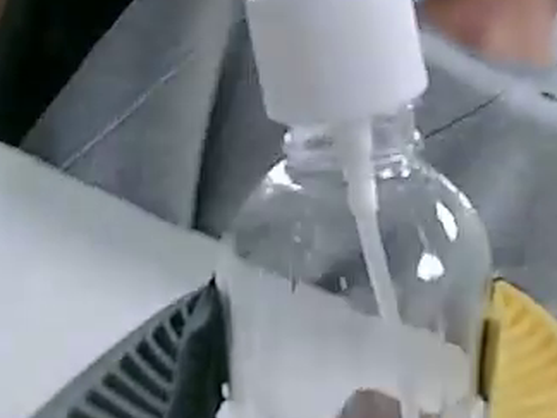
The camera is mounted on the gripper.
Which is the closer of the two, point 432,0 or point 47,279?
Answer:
That would be point 47,279.
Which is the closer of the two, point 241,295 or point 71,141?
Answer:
That would be point 241,295.
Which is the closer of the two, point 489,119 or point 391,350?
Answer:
That would be point 391,350.
